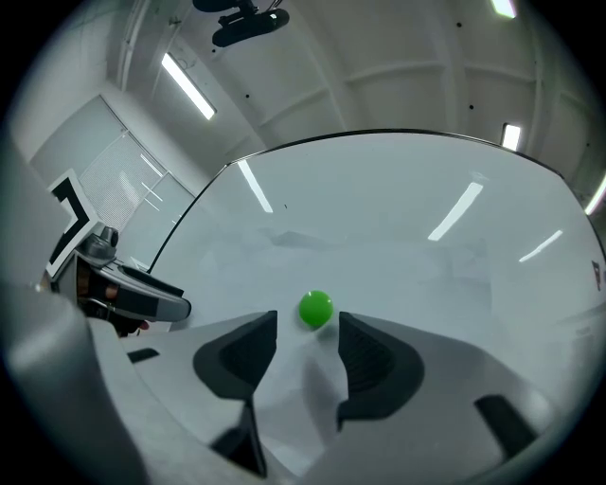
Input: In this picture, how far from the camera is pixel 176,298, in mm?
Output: 139 millimeters
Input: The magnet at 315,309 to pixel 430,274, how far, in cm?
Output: 10 centimeters
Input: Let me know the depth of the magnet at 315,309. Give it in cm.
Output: 11 centimeters
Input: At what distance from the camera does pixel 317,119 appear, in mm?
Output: 1958 millimeters
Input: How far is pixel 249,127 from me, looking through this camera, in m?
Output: 2.14 meters
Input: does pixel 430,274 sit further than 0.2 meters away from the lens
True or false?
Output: False
